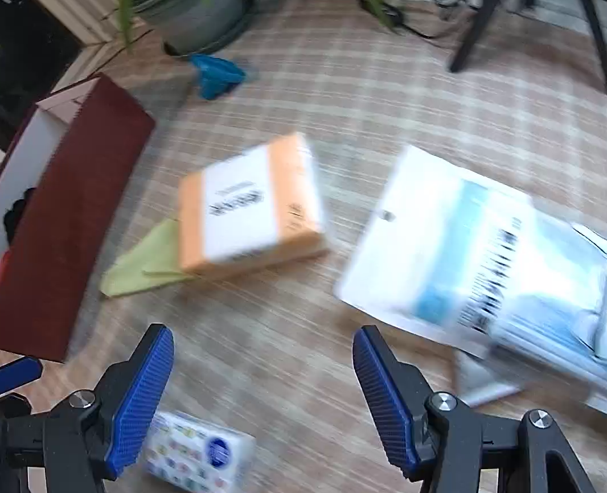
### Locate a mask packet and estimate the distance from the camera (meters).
(516, 276), 0.18 meters

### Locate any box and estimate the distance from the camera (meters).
(73, 214), 0.29 meters

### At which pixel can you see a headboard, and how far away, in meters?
no headboard in view

